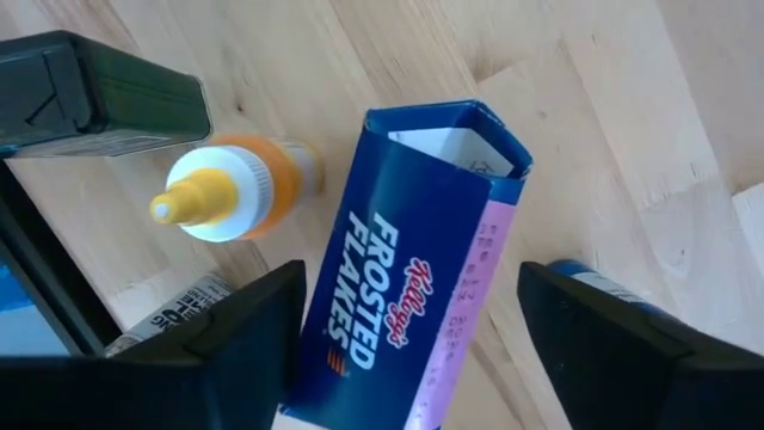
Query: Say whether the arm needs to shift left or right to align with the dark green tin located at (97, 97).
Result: left
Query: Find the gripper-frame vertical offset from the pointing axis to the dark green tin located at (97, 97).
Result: 4.7 cm up
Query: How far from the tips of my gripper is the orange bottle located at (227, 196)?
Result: around 5.6 cm
